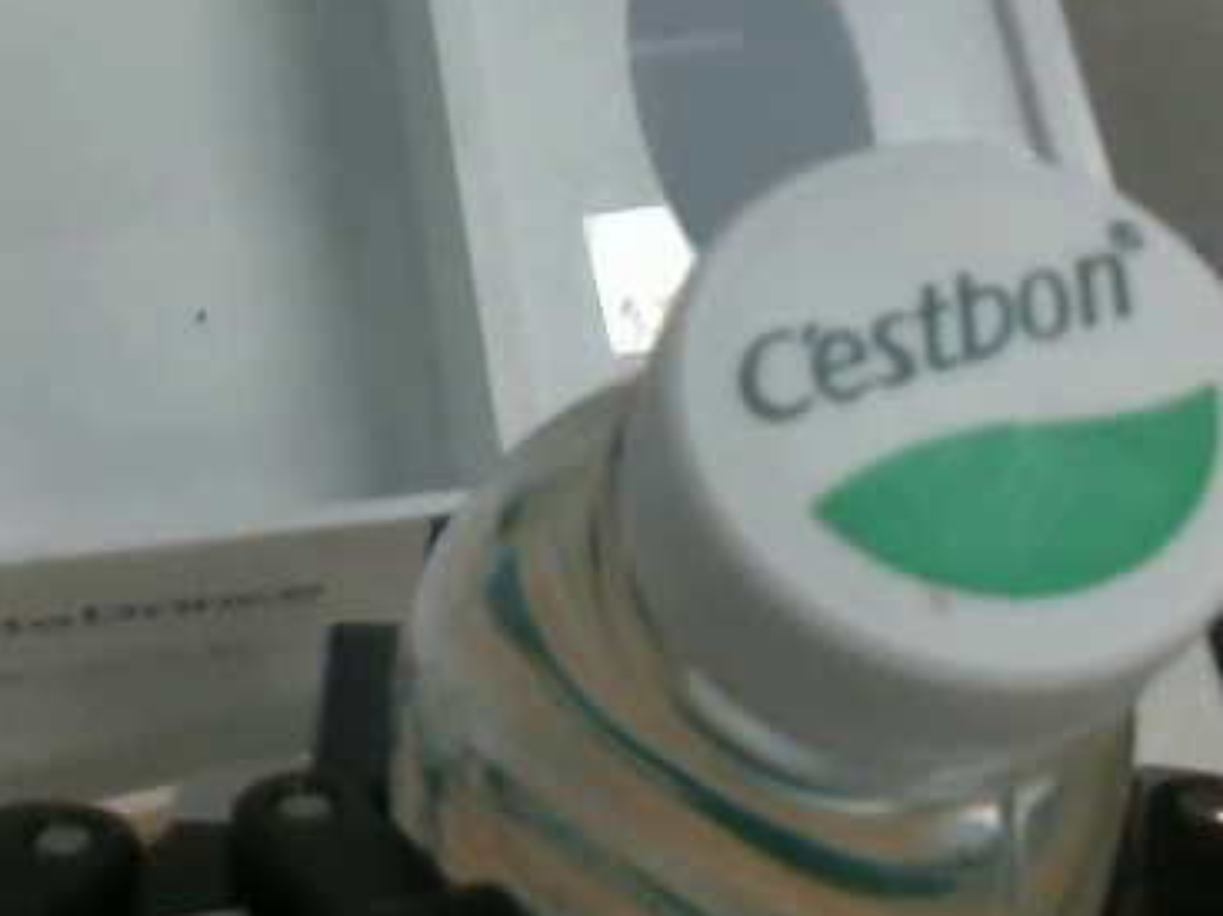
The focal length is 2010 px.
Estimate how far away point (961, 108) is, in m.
0.344
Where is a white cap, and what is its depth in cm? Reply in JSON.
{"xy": [958, 444], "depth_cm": 10.8}
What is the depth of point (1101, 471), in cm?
10.7
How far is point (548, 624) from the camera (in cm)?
13.1
